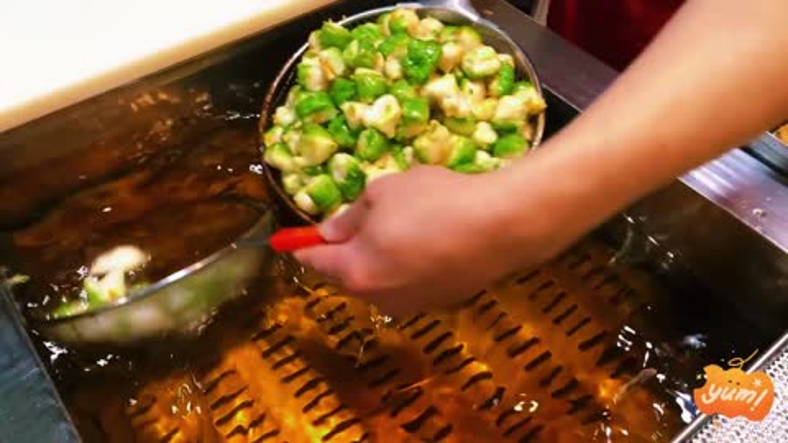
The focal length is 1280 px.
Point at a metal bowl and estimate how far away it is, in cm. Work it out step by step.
Position in the image: (168, 299)
Opposite edges: (58, 342), (271, 255)
Size in pixels = √((271 - 58)² + (342 - 255)²) = 230 px
Actual size ≈ 19.0 cm
Distance = focal length · actual size / size in pixels = 1280 · 19.0 / 230 = 105.7 cm
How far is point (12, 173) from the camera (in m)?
1.179
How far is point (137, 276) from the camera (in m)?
1.134
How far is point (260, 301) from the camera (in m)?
1.154
